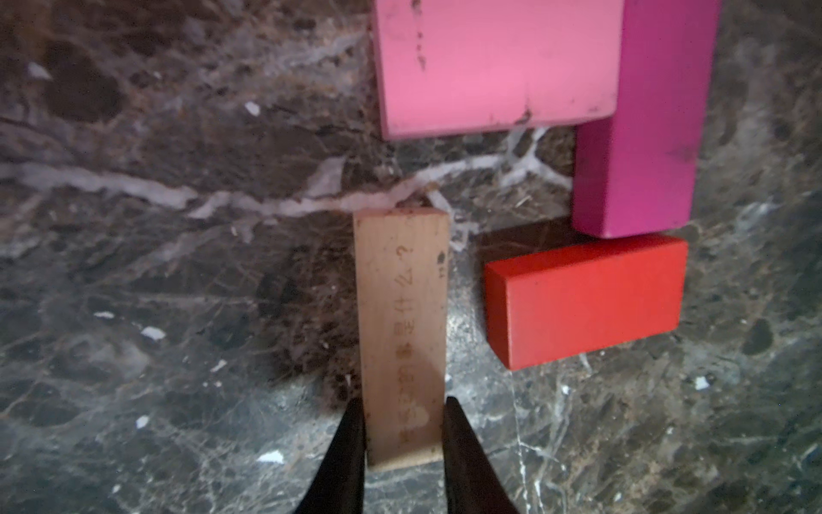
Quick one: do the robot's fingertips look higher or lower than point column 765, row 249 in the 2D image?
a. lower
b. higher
a
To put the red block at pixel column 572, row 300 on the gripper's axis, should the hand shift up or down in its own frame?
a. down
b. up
b
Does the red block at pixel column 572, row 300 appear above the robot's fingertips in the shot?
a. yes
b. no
a
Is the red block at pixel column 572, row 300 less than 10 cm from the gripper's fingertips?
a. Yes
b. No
a
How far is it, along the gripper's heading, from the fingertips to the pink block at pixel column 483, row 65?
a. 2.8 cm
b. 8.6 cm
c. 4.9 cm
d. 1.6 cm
d
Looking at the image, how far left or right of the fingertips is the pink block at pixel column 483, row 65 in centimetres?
1.9 cm right
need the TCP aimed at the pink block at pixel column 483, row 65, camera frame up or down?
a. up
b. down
a
